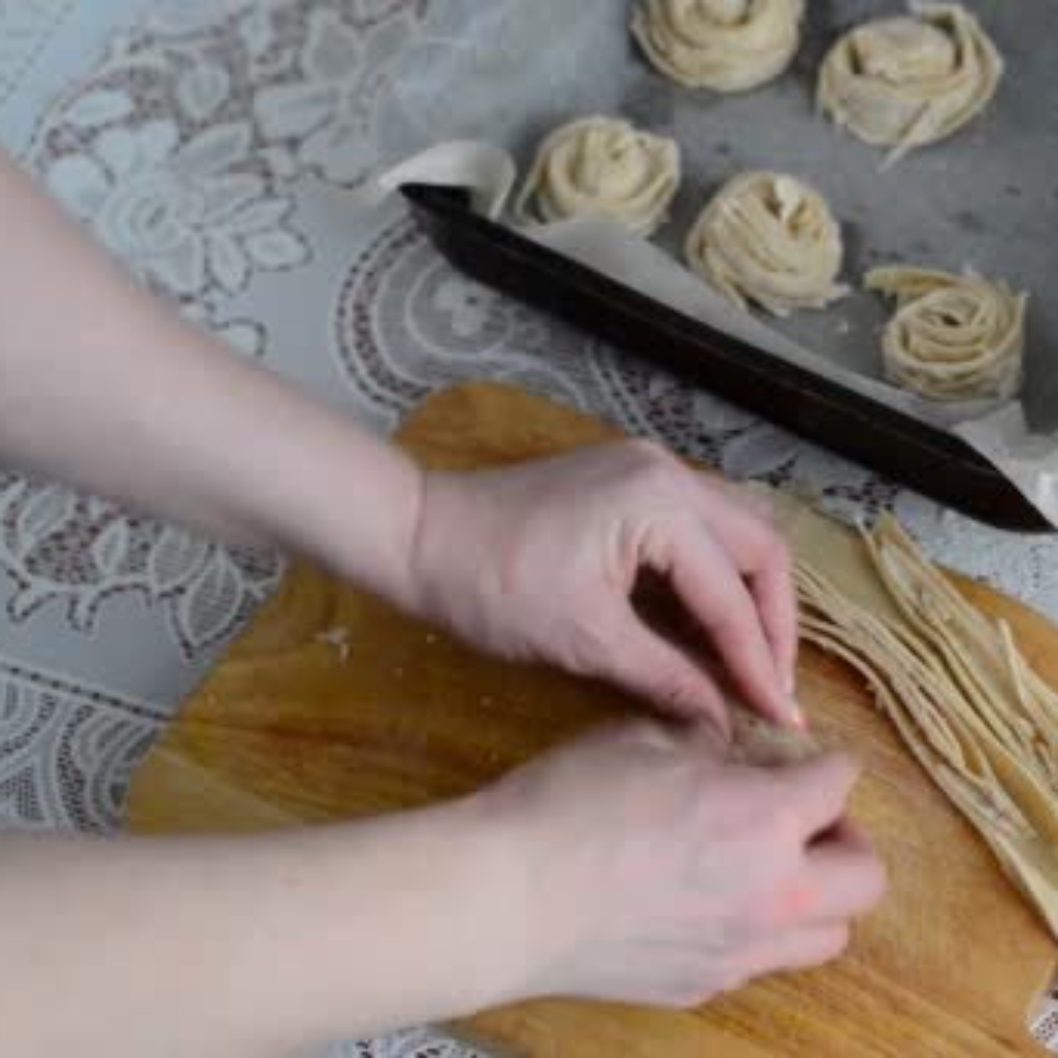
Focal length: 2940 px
The dough nest on tray located at column 601, row 174 — how long is it (m)? Just the number.
Answer:
0.063
